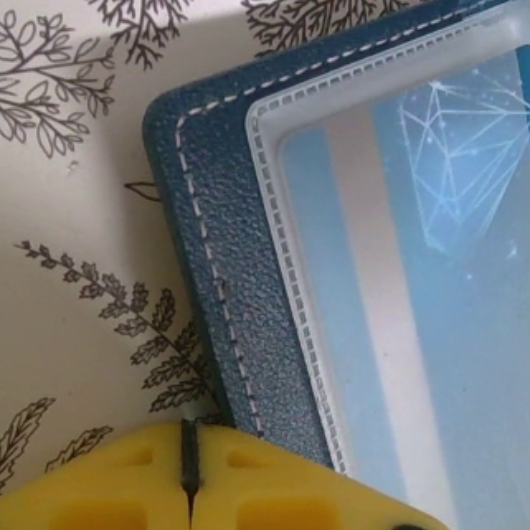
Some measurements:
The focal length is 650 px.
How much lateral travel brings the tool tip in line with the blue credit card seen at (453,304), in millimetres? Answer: right 41 mm
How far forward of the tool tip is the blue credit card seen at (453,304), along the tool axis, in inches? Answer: ~0.6 in
